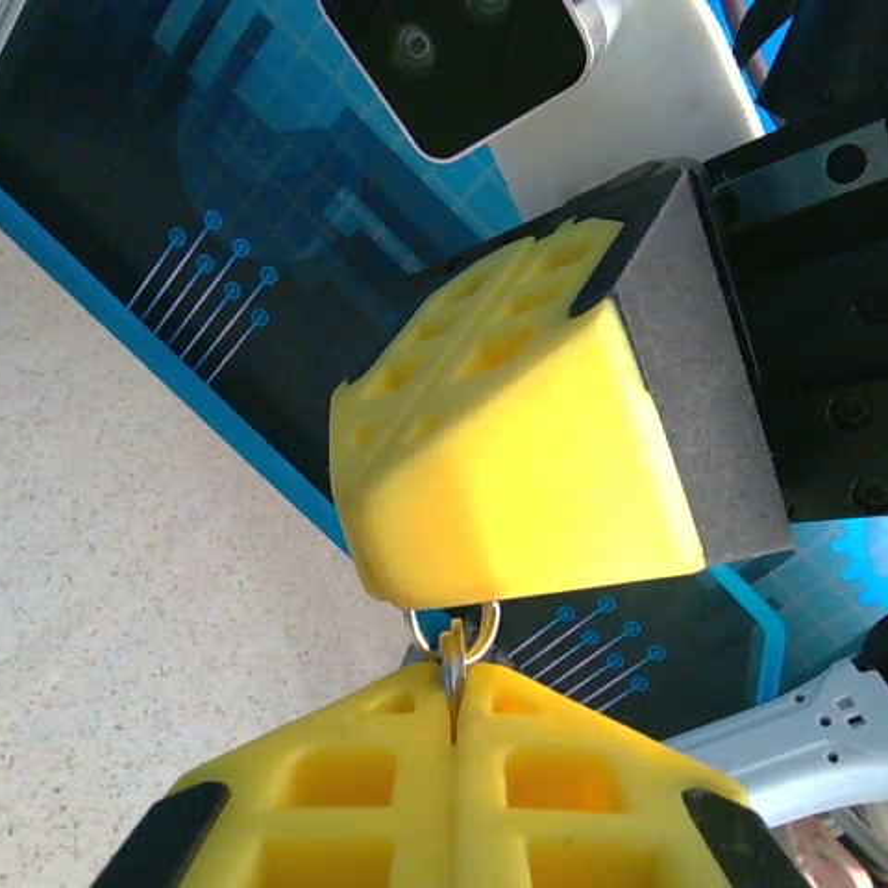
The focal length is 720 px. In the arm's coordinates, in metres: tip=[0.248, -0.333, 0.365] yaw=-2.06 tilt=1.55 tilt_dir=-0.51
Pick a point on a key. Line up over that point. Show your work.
Key: pixel (454, 670)
Spot straight below the gripper: (453, 707)
Offset right in the picture ≈ -0.007 m
Offset up in the picture ≈ -0.004 m
Picture right, in the arm's axes = (cos(yaw), sin(yaw)) = (cos(-2.06), sin(-2.06)) = (-0.470, -0.883)
Picture up, in the arm's axes = (-sin(yaw), cos(yaw)) = (0.883, -0.470)
Move = offset right × picture right + offset up × picture up = -0.007 × (-0.470, -0.883) + (-0.004) × (0.883, -0.470) = (0.000, 0.008) m
Target = tip + move = (0.248, -0.333) + (0.000, 0.008) = (0.248, -0.325) m
Distance to move = √(0.000² + 0.008²) = 0.008 m
Lined up already (within 0.02 m)? 0.008 < 0.02, so yes
